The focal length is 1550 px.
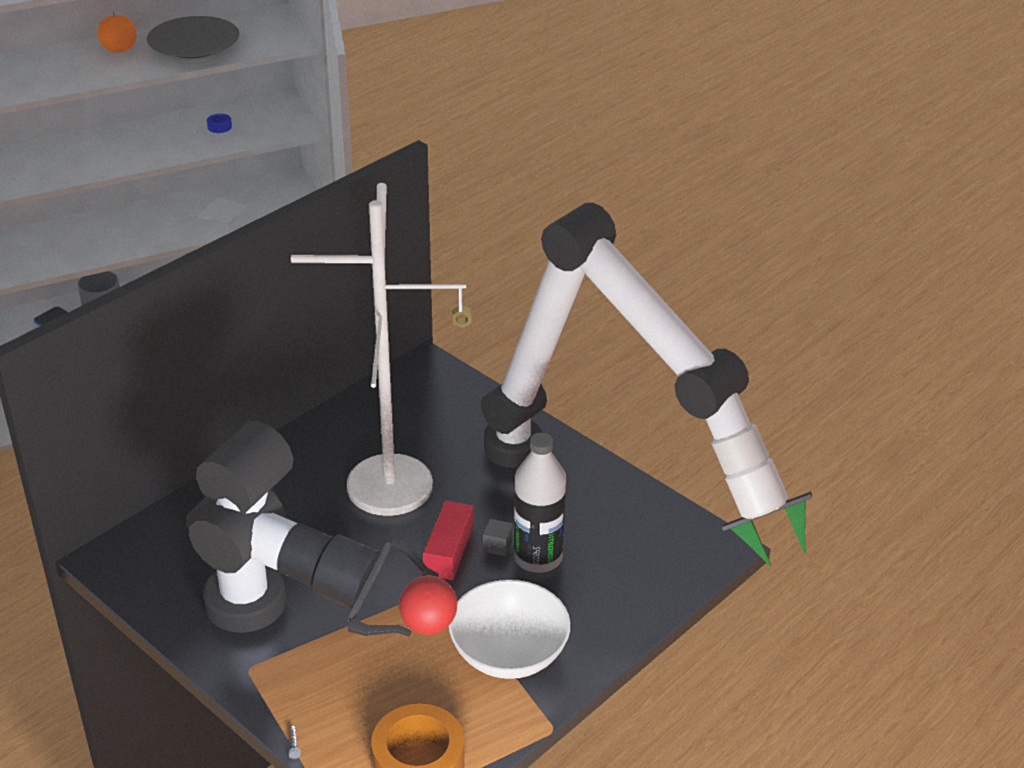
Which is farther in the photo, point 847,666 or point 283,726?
point 847,666

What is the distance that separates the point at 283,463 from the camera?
1924mm

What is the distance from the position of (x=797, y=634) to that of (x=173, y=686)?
4.069 ft

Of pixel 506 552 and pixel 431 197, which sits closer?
pixel 506 552

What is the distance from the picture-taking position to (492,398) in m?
2.263

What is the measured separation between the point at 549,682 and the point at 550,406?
162.6 cm

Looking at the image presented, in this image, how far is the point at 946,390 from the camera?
3652mm

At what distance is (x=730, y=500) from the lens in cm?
334.8

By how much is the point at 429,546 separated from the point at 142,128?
1.580 m

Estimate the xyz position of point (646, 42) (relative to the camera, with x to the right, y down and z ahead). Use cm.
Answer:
(43.8, -111.1, 504.9)

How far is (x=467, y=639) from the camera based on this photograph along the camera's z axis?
6.660ft

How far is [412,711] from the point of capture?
189.7cm

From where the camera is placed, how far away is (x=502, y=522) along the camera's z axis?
2.181 meters

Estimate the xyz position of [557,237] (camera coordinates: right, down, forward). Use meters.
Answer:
(0.059, -0.189, 1.999)

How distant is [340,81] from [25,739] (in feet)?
4.341

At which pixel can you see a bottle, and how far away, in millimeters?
(539, 508), 2076 millimeters

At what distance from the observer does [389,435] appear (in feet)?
7.259

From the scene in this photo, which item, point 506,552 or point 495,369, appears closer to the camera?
point 506,552
